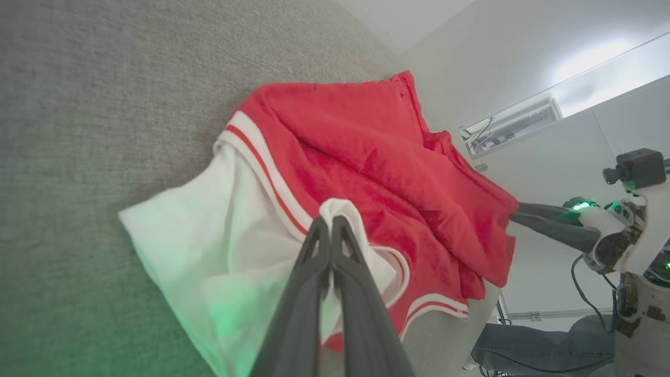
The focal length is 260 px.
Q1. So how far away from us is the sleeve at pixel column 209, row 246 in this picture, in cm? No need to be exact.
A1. About 11 cm.

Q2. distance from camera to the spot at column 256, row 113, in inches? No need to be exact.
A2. About 6 in.

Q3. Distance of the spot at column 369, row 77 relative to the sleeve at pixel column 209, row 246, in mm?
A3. About 240 mm.

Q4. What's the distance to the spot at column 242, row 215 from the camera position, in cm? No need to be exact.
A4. About 12 cm.

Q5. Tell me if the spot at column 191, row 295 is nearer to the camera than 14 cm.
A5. Yes.

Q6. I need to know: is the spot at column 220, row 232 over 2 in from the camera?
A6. Yes.

